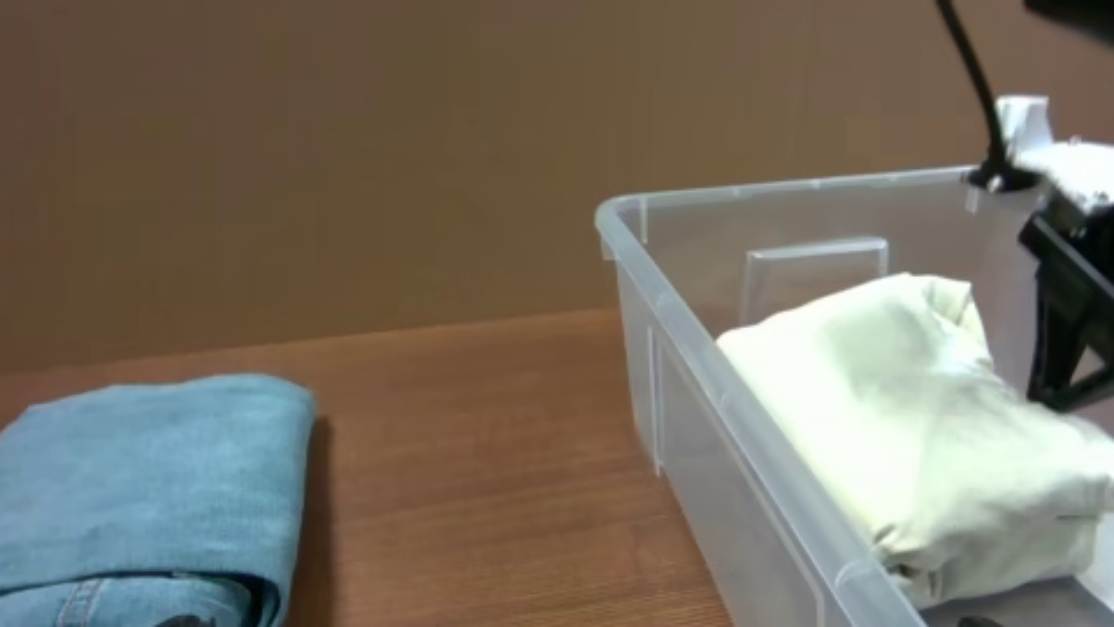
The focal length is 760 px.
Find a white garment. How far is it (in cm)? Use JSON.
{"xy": [973, 479], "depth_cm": 29.0}
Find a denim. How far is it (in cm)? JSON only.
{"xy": [117, 523], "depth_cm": 33.2}
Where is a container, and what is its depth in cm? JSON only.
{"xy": [727, 254], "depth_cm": 44.7}
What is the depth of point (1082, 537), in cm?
30.8
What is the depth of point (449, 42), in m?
0.515
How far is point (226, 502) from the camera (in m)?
0.341
